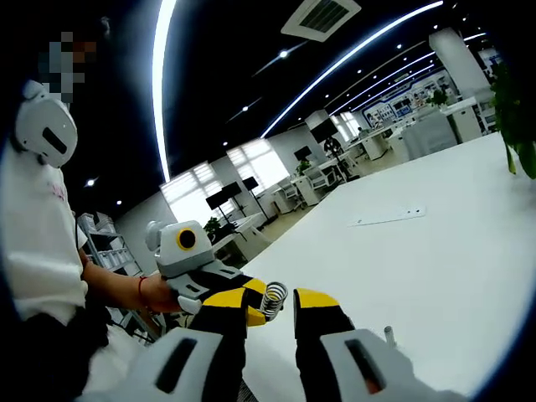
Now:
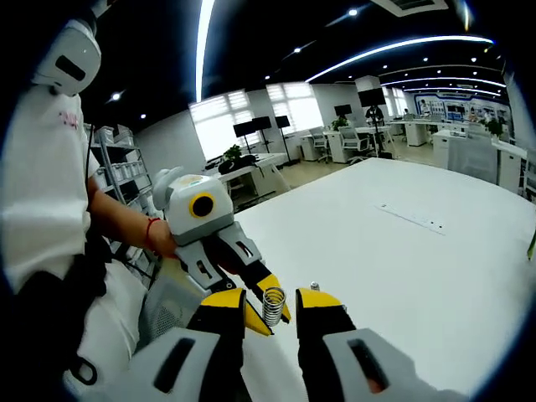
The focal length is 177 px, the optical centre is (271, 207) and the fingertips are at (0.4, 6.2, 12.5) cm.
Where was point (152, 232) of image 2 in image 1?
[144, 287]
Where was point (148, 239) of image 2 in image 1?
[141, 295]
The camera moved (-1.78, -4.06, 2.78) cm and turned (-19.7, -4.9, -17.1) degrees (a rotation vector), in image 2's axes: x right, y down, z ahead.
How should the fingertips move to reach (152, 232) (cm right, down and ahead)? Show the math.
Match in image 1: (144, 287)
Lens distortion: too large to triangulate
Depth by eye: about 22.3 cm
Right of the camera: about -18.0 cm
Down from the camera: about 3.8 cm
Offset = (right, down, depth) - fingertips = (-18.0, 3.8, 22.3) - (0.4, 6.2, 12.5) = (-18.4, -2.4, 9.8) cm
Would the fingertips close on that exact spot? no
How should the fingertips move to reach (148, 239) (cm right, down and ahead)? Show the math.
Match in image 1: (141, 295)
Lens distortion: too large to triangulate
Depth by eye: about 23.2 cm
Right of the camera: about -19.8 cm
Down from the camera: about 5.2 cm
Offset = (right, down, depth) - fingertips = (-19.8, 5.2, 23.2) - (0.4, 6.2, 12.5) = (-20.2, -1.0, 10.7) cm
Would the fingertips close on that exact spot? no
